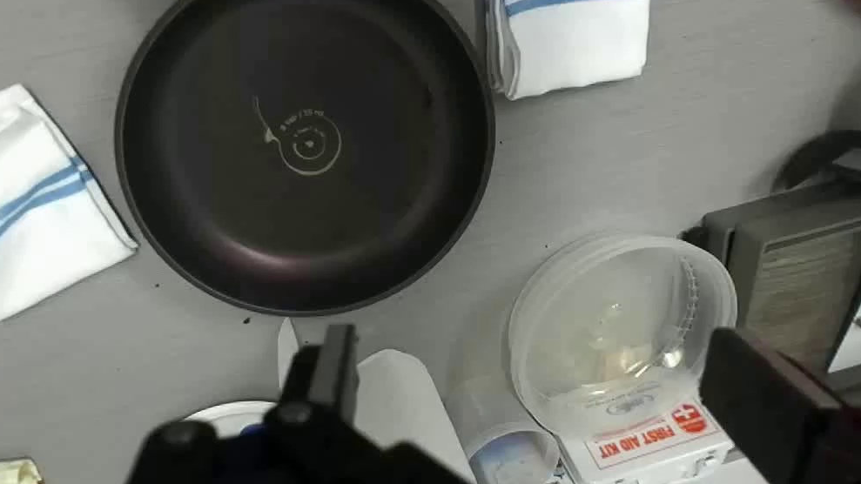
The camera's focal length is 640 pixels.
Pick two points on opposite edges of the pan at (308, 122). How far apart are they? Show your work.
True span ≈ 29.3 cm
Opposite edges: (116, 139), (493, 139)
Span in pixels = 493 - 116 = 377 px
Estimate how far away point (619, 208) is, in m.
0.677
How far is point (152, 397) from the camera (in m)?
0.670
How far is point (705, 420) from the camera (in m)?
0.679
